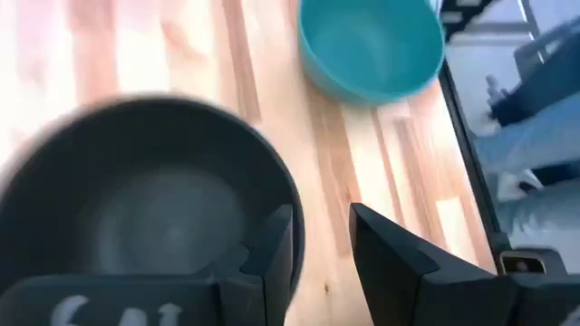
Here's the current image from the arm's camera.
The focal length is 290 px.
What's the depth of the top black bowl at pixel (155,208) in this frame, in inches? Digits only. 8.2
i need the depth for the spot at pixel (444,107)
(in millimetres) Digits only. 355
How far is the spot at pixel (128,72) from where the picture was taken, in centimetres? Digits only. 28.7
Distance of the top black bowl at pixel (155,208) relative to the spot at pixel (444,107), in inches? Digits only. 13.1
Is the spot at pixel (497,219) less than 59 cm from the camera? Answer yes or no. Yes
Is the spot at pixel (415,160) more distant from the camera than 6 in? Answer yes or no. Yes
